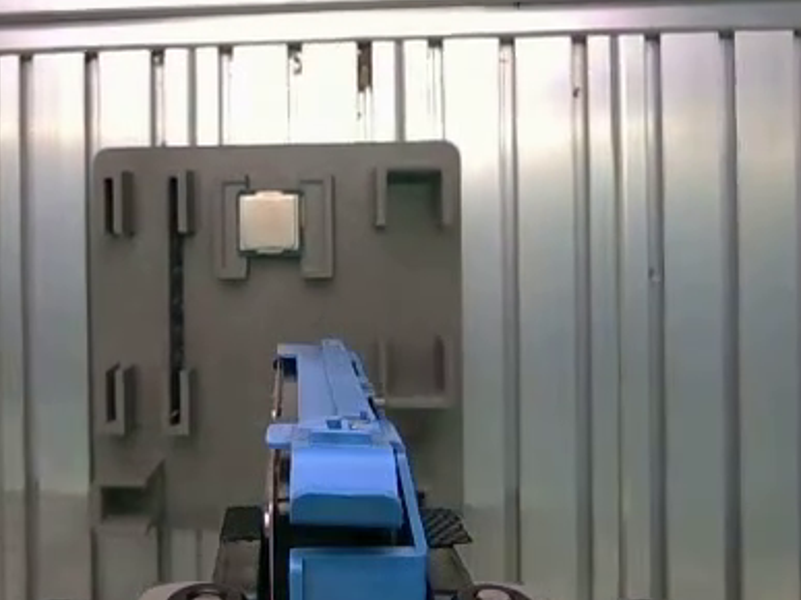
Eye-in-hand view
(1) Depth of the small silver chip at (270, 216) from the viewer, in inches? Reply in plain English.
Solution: Measured from the camera, the small silver chip at (270, 216) is 17.7 inches away.
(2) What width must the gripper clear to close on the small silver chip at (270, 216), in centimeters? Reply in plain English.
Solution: The physical width of the small silver chip at (270, 216) comes out to 3.3 centimeters.
